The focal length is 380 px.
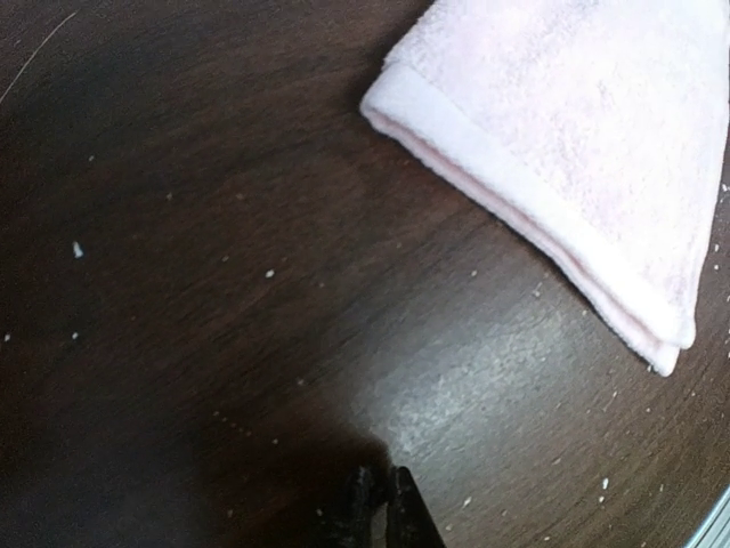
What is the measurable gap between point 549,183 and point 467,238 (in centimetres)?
3.2

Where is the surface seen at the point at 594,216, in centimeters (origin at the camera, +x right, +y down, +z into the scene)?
(7.2, -2.3, 11.0)

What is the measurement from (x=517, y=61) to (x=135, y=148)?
11.7 cm

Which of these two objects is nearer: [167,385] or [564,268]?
[167,385]

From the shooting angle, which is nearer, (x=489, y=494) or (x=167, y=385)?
(x=167, y=385)

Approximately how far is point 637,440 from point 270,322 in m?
0.148

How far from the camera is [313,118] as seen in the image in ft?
0.303

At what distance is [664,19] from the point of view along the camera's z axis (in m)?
0.135

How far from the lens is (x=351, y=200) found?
95mm

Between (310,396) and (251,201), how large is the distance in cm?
5.0

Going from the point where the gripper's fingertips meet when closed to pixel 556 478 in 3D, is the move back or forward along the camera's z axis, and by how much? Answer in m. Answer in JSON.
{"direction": "forward", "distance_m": 0.019}

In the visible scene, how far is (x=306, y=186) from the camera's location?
9.2cm

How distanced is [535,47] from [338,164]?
0.275ft

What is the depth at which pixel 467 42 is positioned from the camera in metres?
0.099

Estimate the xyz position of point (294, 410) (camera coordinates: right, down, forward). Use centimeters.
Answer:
(-2.0, 3.1, 9.1)

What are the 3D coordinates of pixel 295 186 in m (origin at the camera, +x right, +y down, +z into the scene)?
(-0.019, -0.024, 0.092)

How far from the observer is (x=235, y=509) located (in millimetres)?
86

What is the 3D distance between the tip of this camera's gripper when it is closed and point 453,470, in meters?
0.024

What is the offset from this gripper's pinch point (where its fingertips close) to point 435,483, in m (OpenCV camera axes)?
(0.016, 0.004, 0.007)

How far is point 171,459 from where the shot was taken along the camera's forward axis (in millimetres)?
83

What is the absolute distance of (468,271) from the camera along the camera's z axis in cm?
10.3

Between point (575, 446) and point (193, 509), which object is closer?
point (193, 509)

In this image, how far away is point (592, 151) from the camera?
0.112 meters

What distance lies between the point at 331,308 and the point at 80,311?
66 millimetres

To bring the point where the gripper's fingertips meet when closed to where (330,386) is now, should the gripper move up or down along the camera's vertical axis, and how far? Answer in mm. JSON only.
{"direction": "up", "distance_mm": 28}
